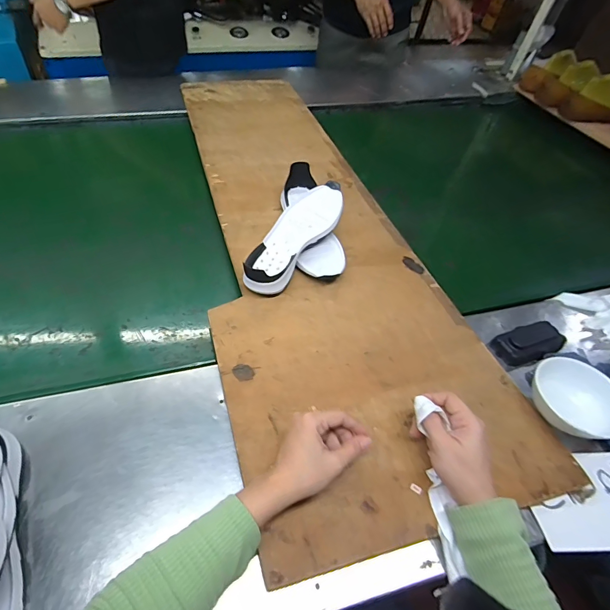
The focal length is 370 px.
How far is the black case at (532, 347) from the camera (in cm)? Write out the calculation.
Edge pixels: (497, 357), (559, 332)
Actual size ~ 10.3 cm
Size in the image = sqrt((559 - 497)**2 + (357 - 332)**2) = 67 px
Distance from the camera = focal length * actual size / size in the image = 370 * 10.3 / 67 = 56.9 cm
